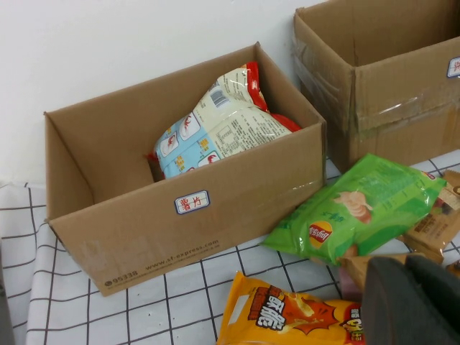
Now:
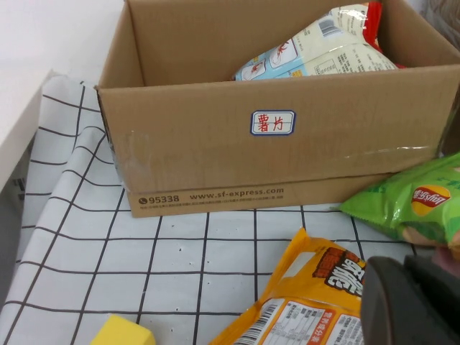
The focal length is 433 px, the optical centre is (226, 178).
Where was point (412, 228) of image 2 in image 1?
[315, 255]
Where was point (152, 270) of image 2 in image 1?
[131, 339]
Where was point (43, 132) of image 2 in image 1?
[6, 240]
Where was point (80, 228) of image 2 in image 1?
[63, 319]
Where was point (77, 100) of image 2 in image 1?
[27, 201]
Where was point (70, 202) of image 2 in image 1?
[48, 299]
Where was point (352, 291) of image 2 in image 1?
[274, 327]
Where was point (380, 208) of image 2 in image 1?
[291, 242]
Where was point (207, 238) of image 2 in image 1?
[168, 297]
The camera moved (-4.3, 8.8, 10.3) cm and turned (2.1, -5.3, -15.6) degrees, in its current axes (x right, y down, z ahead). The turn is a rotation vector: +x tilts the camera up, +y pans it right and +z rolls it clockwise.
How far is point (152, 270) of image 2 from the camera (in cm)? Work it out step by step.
Same point in image 1: (131, 339)
Lens distortion: small
Without the rotation = (131, 339) rotated by (-2.1, 5.3, 15.6) degrees = (129, 328)
Parallax in y = 328 - 270 = 58 px
Pixels from centre = 328 - 178 = 150 px
Depth = (focal length * move down - pixels from centre * move ahead) / parallax = (433 * 8.8 - 150 * 10.3) / 58 = (3810.4 - 1545) / 58 = 2265.4 / 58 = 39.1 cm
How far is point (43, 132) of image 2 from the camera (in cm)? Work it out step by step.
Same point in image 1: (6, 240)
Lens distortion: small
Without the rotation = (6, 240) rotated by (-2.1, 5.3, 15.6) degrees = (43, 199)
Parallax in y = 199 - 132 = 67 px
Pixels from centre = 199 - 178 = 21 px
Depth = (focal length * move down - pixels from centre * move ahead) / parallax = (433 * 8.8 - 21 * 10.3) / 67 = (3810.4 - 216.3) / 67 = 3594.1 / 67 = 53.6 cm
